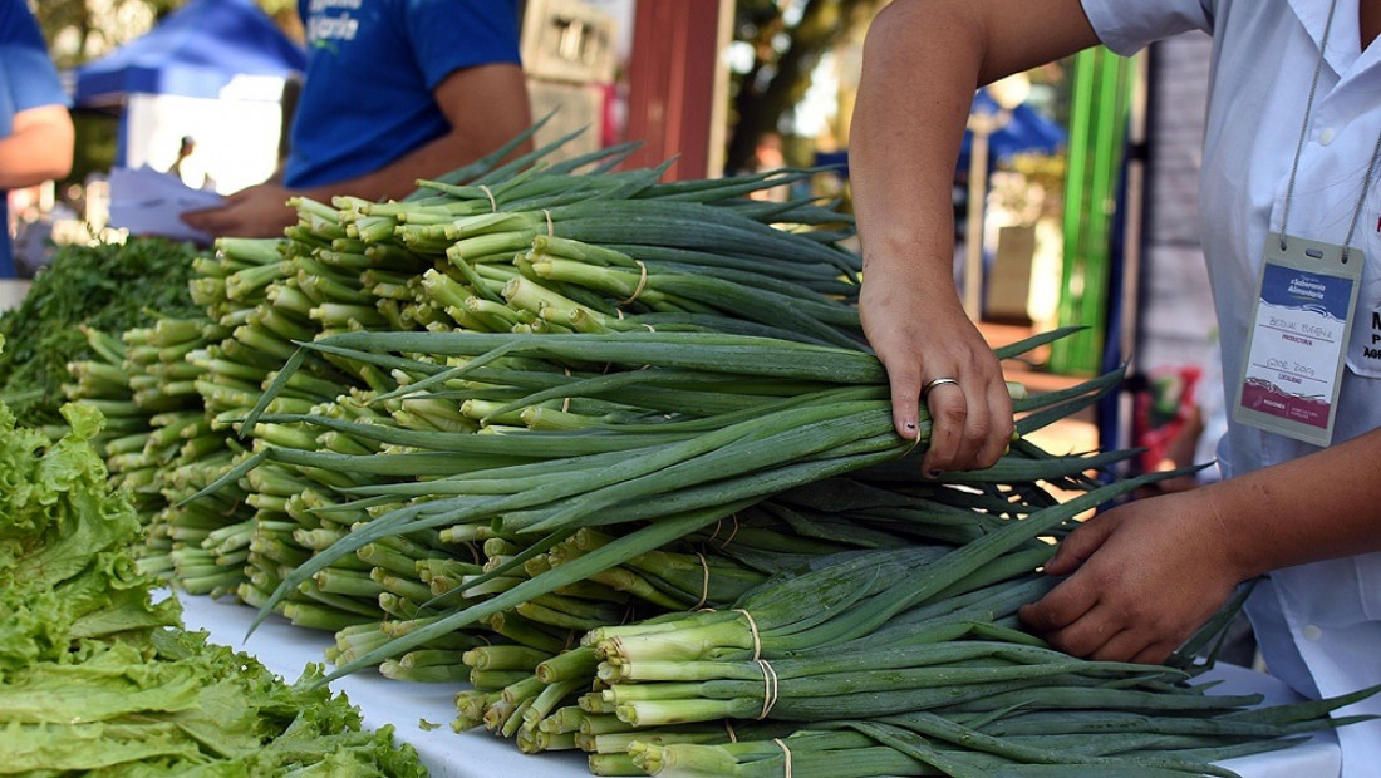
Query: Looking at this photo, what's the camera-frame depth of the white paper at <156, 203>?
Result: Roughly 3.5 m.
